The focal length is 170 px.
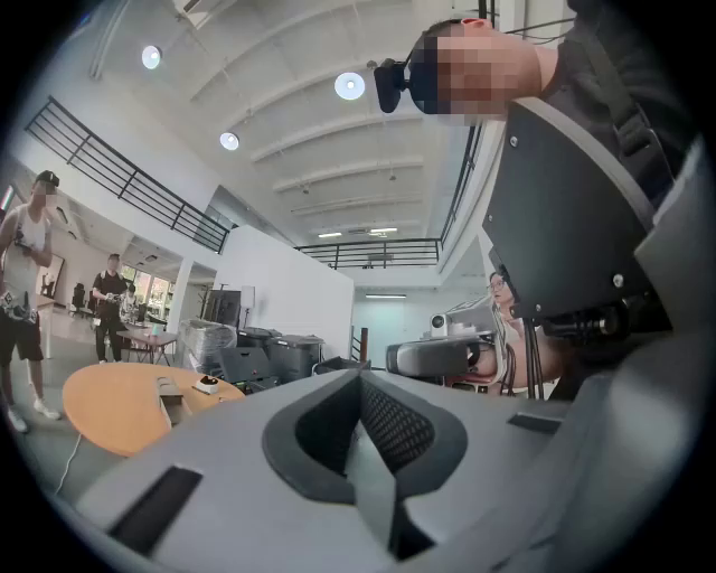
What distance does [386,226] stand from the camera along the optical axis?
357.35 inches

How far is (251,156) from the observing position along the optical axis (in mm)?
5278

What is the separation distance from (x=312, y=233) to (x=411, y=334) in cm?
799.7

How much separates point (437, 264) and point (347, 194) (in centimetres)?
535.3

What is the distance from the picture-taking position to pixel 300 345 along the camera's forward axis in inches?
88.61

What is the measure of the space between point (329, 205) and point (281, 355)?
24.757 feet

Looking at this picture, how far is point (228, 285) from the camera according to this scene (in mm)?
4390

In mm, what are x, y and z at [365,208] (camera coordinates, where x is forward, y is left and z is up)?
(8204, -274, 3872)

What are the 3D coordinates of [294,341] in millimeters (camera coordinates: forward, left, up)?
(2259, 934, -832)

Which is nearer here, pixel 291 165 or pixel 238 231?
pixel 238 231

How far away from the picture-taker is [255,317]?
3887 millimetres

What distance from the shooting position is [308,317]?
3537 mm

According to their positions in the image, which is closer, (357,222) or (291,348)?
(291,348)

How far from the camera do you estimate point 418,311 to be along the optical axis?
6215mm

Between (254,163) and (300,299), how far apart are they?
21.990 feet

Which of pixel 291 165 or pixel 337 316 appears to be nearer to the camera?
pixel 337 316

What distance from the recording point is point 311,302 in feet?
11.863

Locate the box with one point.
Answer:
[170, 395]
